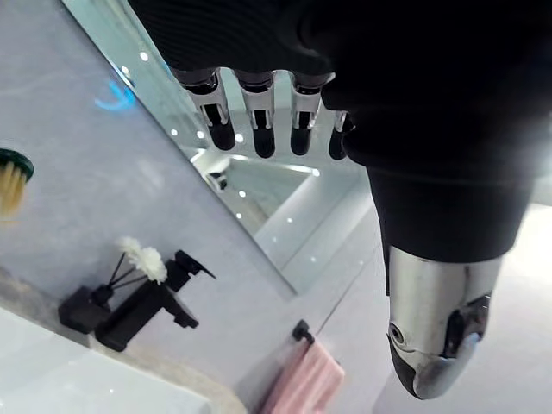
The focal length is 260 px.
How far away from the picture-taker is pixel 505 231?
65 millimetres

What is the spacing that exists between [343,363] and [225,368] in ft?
1.94

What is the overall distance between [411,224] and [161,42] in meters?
0.08

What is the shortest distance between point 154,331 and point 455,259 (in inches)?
22.29

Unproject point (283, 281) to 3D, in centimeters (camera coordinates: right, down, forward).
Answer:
(-0.2, 18.3, 74.0)

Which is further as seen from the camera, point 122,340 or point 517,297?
point 517,297

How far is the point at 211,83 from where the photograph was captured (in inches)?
4.13

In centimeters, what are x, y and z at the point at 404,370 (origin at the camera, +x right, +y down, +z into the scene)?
(4.3, 5.5, 9.5)

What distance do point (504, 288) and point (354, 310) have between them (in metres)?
0.90

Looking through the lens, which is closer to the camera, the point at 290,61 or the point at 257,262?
the point at 290,61

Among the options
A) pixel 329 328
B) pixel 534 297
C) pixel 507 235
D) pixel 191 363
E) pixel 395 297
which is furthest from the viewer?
pixel 534 297

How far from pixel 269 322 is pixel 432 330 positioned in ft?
2.29

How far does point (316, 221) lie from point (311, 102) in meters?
0.67

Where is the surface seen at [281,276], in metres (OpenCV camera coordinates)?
(-0.007, 0.167, 0.730)

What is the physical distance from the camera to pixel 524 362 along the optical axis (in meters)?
1.16

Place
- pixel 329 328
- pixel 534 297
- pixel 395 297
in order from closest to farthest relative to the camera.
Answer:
1. pixel 395 297
2. pixel 329 328
3. pixel 534 297

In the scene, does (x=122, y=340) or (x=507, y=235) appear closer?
(x=507, y=235)

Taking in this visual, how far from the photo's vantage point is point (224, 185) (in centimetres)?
55.2

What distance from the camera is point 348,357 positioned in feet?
3.54

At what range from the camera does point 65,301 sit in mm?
399

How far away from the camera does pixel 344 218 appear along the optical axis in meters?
0.90

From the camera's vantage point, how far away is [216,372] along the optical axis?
62.9 centimetres

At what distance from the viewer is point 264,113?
14.4 cm
